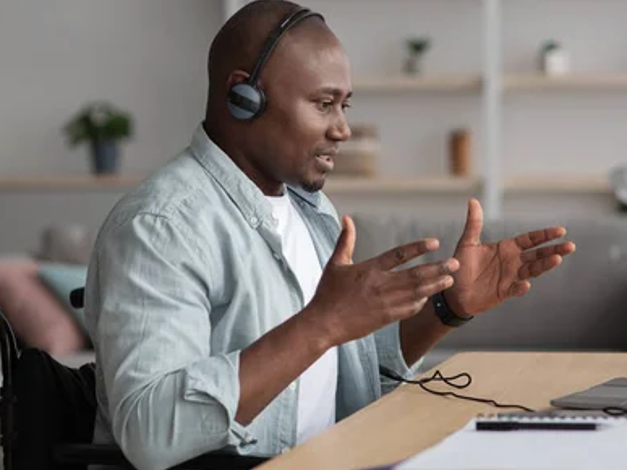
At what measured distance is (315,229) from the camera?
2441mm

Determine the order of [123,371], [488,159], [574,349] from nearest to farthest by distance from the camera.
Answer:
[123,371] → [574,349] → [488,159]

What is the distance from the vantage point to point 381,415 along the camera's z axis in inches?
75.0

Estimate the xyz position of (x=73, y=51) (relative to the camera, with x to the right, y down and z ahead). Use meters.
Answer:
(-1.04, -0.80, 6.97)

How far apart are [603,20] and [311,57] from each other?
14.8 ft

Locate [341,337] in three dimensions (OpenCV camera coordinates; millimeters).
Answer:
(32, 119, 1840)

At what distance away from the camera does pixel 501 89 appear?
648 cm

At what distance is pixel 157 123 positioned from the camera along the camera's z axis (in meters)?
6.91

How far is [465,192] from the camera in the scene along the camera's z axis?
652 centimetres

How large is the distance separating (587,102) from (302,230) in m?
4.35

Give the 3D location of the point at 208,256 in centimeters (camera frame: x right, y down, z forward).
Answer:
(-14, 3, 210)

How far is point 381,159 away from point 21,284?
7.35ft

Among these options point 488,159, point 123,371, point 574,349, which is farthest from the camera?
point 488,159

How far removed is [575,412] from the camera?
1.91m

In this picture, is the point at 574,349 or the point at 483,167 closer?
the point at 574,349

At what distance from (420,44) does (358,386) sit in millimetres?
4238

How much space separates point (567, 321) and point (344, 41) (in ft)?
8.15

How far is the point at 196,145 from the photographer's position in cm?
226

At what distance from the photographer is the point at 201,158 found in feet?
7.35

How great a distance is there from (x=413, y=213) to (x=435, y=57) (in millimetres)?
659

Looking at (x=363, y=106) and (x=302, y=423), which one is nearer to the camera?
(x=302, y=423)

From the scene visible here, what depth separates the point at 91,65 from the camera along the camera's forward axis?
6959 millimetres

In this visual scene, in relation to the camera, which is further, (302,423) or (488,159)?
(488,159)
